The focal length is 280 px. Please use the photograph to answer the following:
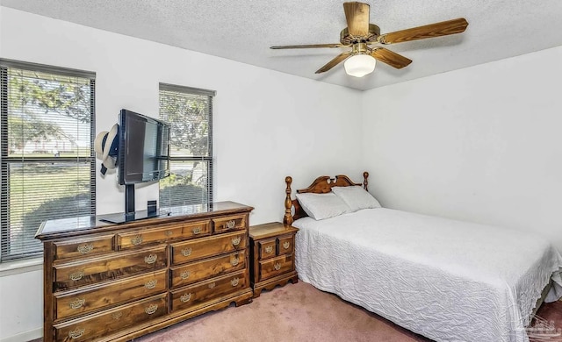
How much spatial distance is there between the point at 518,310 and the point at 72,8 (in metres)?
3.60

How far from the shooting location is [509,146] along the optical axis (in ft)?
9.84

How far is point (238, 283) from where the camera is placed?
2568 mm

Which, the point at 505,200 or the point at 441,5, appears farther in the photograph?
the point at 505,200

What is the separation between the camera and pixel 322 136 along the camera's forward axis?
12.9 ft

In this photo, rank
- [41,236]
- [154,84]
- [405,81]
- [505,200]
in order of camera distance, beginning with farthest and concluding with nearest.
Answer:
[405,81] → [505,200] → [154,84] → [41,236]

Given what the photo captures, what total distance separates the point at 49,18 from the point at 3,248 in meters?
1.75

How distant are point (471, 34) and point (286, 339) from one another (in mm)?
2945

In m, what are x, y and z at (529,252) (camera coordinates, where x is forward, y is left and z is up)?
(2.20, -1.95, -0.65)

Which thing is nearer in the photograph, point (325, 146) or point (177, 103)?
point (177, 103)

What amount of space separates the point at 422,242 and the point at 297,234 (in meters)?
1.31

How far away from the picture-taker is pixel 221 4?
1.95 m

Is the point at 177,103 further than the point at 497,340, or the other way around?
the point at 177,103

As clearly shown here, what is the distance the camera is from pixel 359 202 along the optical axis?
147 inches

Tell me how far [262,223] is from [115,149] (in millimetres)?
1801

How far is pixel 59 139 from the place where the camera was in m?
2.22

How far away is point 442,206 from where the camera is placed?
3.56 meters

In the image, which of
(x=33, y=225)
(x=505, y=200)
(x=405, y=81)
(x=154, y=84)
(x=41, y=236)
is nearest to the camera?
(x=41, y=236)

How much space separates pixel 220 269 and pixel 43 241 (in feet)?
4.16

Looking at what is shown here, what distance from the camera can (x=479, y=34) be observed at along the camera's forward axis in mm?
2396

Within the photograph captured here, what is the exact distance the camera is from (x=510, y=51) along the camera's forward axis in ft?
9.13

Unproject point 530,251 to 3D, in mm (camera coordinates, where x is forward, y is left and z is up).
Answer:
(2230, -1999, -643)

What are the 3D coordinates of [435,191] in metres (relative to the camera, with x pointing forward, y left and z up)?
(3.62, -2.00, -0.27)
